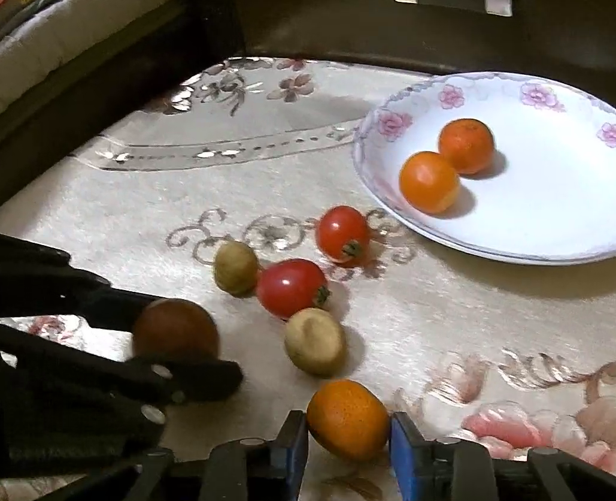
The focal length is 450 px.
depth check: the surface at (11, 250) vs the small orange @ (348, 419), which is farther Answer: The surface at (11, 250).
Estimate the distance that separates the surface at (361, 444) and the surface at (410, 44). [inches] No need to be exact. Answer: Around 12 inches.
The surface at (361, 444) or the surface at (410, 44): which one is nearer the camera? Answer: The surface at (361, 444).
